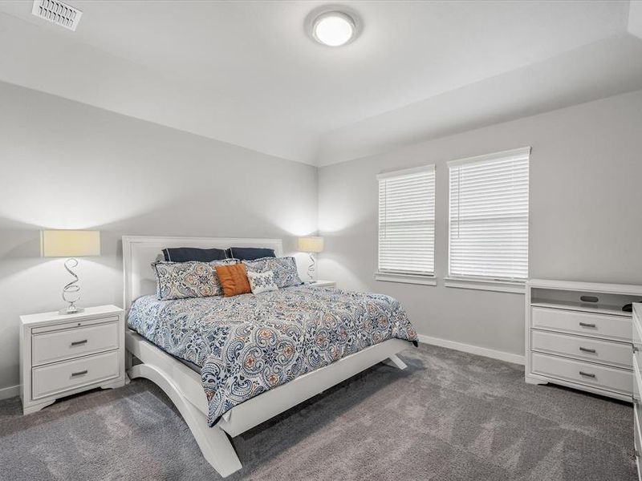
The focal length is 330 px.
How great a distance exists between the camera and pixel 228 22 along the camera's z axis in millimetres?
2348

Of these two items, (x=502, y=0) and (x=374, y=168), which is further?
(x=374, y=168)

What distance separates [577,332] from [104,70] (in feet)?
14.5

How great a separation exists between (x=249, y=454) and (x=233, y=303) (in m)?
1.11

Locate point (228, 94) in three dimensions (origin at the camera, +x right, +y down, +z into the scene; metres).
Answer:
(-0.96, -1.53, 3.48)

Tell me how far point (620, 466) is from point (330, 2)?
3176 millimetres

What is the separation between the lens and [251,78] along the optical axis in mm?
3128

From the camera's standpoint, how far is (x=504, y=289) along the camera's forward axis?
323 centimetres

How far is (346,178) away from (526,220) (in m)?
2.41

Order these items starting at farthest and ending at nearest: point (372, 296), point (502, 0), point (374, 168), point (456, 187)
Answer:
point (374, 168) > point (456, 187) > point (372, 296) > point (502, 0)

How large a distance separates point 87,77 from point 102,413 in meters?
2.67

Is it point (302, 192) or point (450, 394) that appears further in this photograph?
point (302, 192)

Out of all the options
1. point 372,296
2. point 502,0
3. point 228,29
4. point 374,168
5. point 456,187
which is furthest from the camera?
point 374,168

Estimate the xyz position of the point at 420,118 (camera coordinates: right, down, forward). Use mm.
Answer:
(1125, -1380, 3648)

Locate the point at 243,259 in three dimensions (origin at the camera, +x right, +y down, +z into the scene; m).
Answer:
(-0.90, 0.22, 3.90)

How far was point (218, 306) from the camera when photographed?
2.56 m

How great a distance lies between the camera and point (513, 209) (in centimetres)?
320

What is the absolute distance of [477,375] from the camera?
2883 mm

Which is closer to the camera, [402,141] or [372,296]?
[372,296]

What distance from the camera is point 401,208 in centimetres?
411

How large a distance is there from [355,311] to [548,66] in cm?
259

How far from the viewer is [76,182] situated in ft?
9.84

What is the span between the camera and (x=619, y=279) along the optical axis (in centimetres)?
261
